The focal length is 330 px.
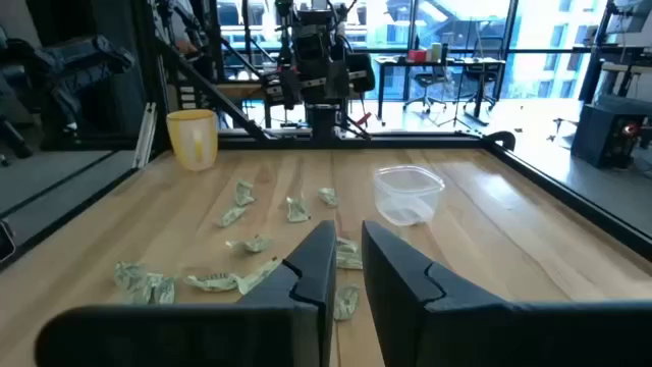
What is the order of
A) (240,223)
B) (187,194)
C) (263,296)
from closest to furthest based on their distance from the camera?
(263,296) → (240,223) → (187,194)

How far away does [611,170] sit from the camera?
8.728ft

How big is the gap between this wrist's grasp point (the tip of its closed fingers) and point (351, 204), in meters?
0.396

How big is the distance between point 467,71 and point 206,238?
4.111 metres

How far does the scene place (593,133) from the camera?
2774 millimetres

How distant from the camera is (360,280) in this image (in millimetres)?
344

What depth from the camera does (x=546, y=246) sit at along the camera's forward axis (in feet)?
1.312

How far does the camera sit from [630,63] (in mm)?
2987

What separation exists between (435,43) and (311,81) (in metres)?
3.498

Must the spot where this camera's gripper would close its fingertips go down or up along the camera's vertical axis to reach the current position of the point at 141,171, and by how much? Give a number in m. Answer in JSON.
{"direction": "up", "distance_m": 0.036}

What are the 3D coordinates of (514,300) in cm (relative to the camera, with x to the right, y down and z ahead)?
(18.4, 11.5, 31.8)

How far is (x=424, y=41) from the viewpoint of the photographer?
4060 mm

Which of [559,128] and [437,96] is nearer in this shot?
[559,128]

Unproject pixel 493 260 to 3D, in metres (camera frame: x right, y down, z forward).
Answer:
(0.192, 0.090, 0.375)

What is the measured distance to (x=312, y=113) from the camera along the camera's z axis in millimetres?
736

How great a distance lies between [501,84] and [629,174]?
185.8cm

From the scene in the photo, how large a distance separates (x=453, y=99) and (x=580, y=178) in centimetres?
180.1

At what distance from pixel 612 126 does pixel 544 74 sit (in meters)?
1.695

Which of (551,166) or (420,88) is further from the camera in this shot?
(420,88)

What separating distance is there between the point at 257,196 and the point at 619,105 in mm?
3419

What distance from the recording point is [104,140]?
757 millimetres

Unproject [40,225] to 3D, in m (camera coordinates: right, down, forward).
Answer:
(-0.383, 0.060, 0.445)

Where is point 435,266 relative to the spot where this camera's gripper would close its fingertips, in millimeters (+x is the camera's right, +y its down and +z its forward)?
(15, 1, -34)

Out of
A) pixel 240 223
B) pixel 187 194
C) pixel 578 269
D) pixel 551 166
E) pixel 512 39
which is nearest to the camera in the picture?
pixel 578 269

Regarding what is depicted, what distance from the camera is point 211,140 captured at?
61.2 cm

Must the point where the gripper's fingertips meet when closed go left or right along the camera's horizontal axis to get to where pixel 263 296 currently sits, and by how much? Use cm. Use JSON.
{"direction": "left", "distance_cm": 2.2}

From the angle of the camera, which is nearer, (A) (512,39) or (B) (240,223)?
(B) (240,223)
